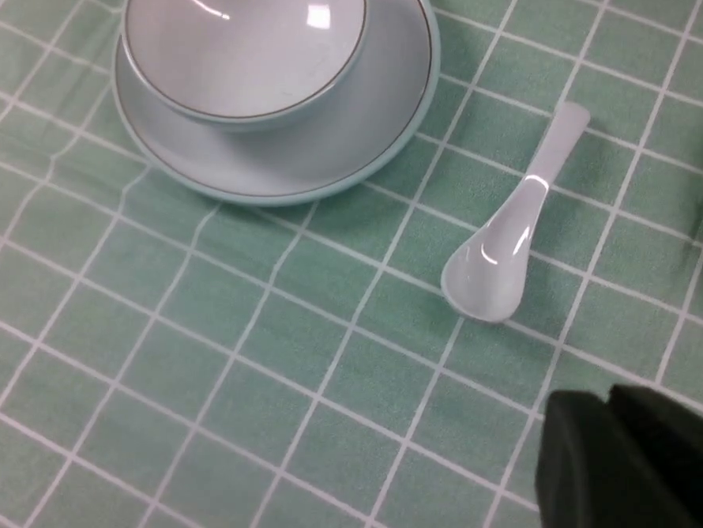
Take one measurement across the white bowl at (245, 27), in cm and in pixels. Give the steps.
True size ≈ 11.7 cm
Edge pixels: (125, 44), (361, 44)
Size in pixels = 361 - 125 = 236 px
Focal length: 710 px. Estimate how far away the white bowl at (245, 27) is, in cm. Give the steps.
Distance from the camera = focal length · true size / size in pixels = 710 · 11.7 / 236 = 35.2 cm
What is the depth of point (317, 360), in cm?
36.0
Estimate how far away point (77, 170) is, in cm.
40.3
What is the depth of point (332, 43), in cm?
35.5
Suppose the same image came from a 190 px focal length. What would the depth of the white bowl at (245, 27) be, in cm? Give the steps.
Distance from the camera = focal length · true size / size in pixels = 190 · 11.7 / 236 = 9.4 cm
